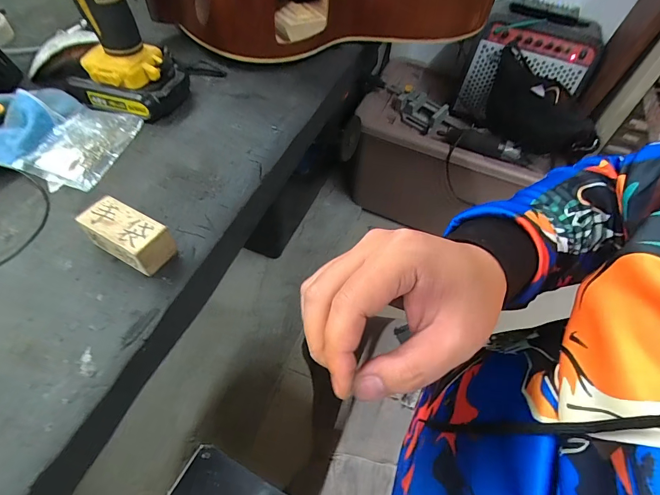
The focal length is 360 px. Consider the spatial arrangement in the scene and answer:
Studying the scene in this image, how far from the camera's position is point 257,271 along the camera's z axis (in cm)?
111.8

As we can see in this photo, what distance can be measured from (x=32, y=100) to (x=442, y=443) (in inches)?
18.00

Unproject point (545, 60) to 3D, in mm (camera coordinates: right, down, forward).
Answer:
(514, -447, 878)

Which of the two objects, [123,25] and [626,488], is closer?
[626,488]

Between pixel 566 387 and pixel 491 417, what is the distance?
0.053 m

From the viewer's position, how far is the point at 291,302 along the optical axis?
108.1 centimetres

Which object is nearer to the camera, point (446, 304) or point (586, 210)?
point (446, 304)

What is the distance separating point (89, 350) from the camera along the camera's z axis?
0.234 meters

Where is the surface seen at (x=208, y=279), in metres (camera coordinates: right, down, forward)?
(-0.122, 0.032, 0.362)

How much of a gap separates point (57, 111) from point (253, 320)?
0.745m

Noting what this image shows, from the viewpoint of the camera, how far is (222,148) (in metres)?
0.360

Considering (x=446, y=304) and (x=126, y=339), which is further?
(x=126, y=339)

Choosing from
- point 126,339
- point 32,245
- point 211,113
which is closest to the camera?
point 126,339

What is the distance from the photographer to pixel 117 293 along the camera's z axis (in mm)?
260

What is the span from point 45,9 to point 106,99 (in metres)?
0.286

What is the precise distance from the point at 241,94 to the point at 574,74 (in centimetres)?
84.8

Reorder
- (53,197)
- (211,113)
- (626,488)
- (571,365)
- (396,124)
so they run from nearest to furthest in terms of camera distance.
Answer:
(626,488) < (571,365) < (53,197) < (211,113) < (396,124)

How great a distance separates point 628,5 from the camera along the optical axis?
86.1 centimetres

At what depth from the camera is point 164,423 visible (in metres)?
0.827

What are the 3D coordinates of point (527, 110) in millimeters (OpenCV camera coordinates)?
(485, -336, 901)

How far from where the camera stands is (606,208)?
0.293 m

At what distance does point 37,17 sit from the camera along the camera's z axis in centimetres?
49.5

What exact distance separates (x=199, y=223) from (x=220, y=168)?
2.77 inches
